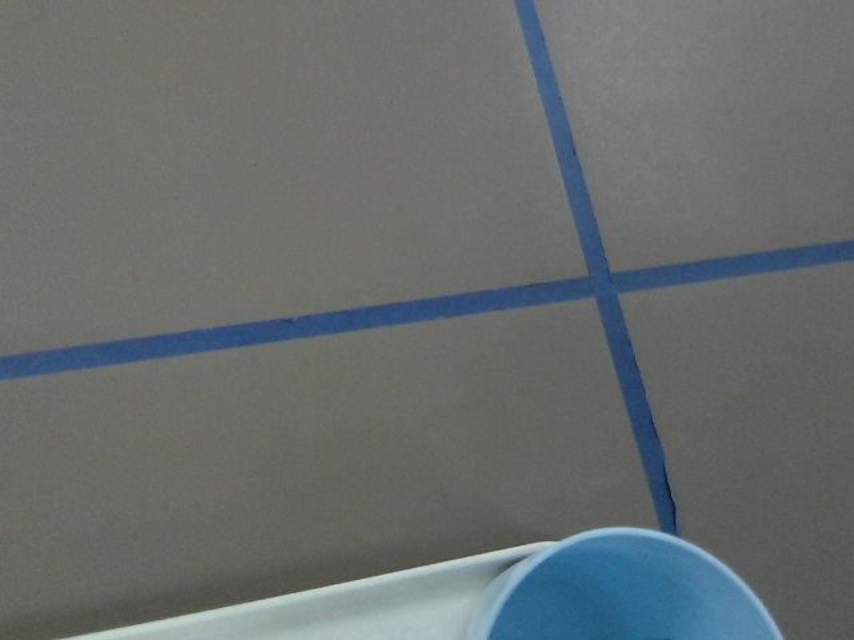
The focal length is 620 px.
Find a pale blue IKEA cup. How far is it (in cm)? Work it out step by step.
Position in the image: (630, 606)
Endpoints: (491, 584), (745, 584)
Size in the image = 745 - 491 = 254 px
True size ~ 8.2 cm
Depth = focal length * true size / size in the image = 620 * 8.2 / 254 = 20.0 cm
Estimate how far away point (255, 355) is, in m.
0.248
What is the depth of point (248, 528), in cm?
22.7
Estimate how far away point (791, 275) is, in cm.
27.6
